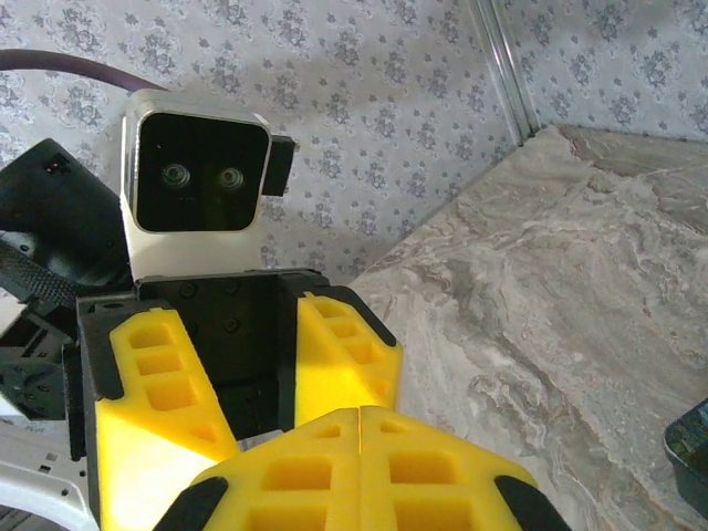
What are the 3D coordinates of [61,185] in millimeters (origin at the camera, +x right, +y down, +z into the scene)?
(-132, -36, 192)

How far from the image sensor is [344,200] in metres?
0.743

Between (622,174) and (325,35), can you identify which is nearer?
(622,174)

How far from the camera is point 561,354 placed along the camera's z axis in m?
0.443

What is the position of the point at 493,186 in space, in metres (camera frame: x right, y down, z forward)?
(0.230, -0.132, 0.716)

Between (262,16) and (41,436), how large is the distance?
559mm

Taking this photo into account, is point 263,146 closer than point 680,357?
Yes

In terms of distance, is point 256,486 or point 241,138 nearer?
point 256,486

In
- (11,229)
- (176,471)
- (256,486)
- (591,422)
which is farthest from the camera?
(591,422)

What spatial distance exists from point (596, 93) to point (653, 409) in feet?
1.613

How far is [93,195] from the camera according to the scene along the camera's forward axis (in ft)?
0.668

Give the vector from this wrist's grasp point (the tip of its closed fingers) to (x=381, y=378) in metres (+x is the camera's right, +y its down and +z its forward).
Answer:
(0.006, -0.002, 0.033)

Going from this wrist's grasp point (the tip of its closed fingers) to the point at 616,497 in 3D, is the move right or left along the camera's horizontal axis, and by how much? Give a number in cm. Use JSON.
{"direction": "right", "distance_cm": 20.3}

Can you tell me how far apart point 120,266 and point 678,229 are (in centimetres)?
54.9

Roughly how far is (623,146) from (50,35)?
0.768 m

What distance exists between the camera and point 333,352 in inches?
5.32

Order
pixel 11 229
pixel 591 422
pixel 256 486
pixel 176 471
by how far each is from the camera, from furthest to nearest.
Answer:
pixel 591 422, pixel 11 229, pixel 176 471, pixel 256 486

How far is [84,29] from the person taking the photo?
0.518m

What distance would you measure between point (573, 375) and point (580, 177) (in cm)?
33.1

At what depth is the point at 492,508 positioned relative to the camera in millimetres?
56

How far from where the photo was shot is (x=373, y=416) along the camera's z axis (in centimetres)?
8.5

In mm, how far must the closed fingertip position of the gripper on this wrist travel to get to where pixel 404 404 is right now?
425

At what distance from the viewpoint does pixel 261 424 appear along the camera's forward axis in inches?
6.99

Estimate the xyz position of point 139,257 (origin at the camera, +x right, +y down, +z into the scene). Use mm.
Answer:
(-78, -3, 155)

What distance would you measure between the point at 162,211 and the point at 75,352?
5.7cm

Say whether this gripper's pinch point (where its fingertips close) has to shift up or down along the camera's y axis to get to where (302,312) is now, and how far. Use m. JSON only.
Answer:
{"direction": "up", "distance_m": 0.019}

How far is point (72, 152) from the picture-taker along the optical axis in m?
0.543
